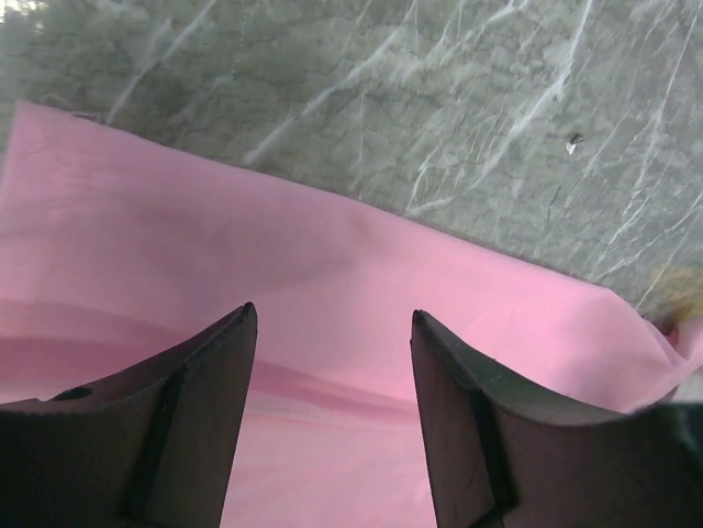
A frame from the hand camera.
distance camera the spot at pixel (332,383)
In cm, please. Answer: 22.7
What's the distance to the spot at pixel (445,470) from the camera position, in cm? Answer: 9.8
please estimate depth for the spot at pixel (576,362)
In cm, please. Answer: 35.5
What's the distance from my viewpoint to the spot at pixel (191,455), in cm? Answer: 9.2
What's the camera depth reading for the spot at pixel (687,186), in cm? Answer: 34.6
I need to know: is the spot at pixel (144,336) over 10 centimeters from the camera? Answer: Yep.
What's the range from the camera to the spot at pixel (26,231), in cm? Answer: 13.5
